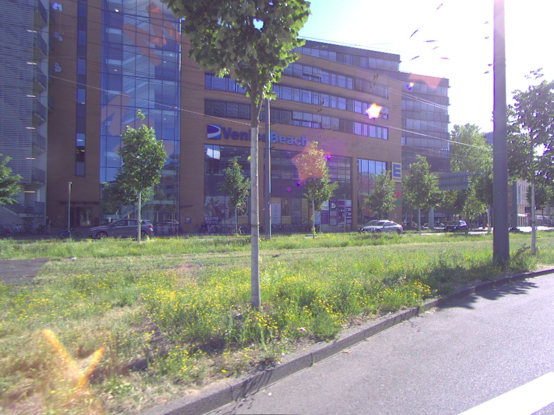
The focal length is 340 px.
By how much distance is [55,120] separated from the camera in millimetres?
36170

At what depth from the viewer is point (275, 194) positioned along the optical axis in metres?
45.1

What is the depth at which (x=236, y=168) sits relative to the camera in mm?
32565

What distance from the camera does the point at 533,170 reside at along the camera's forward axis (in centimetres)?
1221

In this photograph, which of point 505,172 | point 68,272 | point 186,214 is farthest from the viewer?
point 186,214

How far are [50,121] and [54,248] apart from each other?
2839 centimetres

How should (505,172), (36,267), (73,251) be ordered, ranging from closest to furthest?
(36,267) < (505,172) < (73,251)

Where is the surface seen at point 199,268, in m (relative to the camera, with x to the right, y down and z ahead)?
(-2.39, 1.79, 10.32)

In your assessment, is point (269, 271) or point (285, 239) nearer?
point (269, 271)

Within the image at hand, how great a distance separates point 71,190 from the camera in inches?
1438

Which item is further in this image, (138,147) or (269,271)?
(138,147)

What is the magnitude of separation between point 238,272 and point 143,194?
2284 centimetres

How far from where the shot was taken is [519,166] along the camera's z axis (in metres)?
12.3

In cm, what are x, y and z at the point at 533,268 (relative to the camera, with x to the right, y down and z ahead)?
(672, 153, 919)

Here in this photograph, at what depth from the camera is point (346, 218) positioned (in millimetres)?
50328

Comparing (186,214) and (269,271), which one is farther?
(186,214)

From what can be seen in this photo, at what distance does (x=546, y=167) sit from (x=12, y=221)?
39.5 m

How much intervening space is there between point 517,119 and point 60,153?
132 feet

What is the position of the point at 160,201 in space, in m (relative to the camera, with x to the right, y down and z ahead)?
(-12.54, -0.67, 36.26)

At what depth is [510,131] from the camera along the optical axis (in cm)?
1254

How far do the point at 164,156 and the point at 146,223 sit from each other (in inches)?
357

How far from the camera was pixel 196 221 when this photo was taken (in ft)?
133

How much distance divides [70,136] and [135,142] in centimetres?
2546
